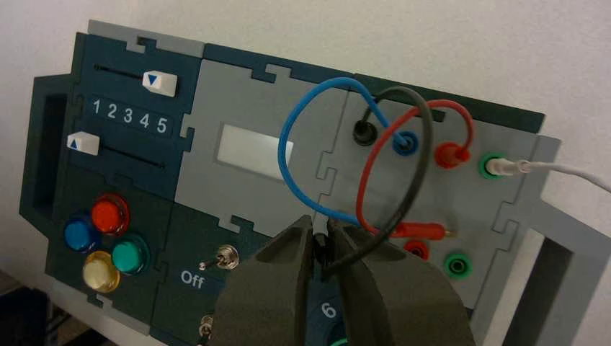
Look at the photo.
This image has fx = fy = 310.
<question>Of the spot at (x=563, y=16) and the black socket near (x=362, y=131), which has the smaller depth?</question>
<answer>the black socket near (x=362, y=131)</answer>
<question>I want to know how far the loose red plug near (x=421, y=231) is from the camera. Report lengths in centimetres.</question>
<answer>15.5 centimetres</answer>
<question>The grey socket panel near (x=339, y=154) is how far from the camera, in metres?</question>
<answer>0.178 metres</answer>
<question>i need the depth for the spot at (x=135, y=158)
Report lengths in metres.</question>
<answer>0.217 metres</answer>
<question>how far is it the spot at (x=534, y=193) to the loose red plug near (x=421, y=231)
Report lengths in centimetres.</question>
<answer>6.0 centimetres</answer>
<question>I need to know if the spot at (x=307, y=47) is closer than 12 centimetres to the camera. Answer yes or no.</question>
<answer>no</answer>
